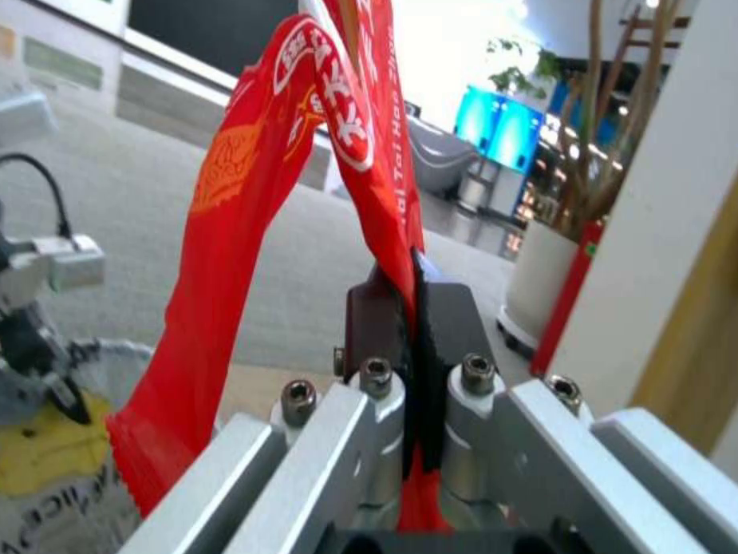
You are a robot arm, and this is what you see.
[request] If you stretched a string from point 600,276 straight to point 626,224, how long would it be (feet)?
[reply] Approximately 0.6 ft
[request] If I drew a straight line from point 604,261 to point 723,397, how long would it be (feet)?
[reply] Approximately 2.2 ft
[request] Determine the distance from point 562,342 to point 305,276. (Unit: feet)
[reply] Approximately 3.6 ft
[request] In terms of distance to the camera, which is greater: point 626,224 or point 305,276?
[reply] Point 305,276
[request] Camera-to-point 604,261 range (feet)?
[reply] Approximately 4.9 ft
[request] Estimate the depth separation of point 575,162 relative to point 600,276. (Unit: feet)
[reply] Approximately 1.6 ft
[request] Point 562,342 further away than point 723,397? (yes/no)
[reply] Yes
